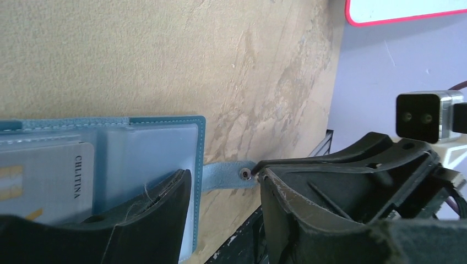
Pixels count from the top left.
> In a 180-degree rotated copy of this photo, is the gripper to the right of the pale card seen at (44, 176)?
No
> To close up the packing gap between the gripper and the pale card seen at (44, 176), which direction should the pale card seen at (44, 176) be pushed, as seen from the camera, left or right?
Right
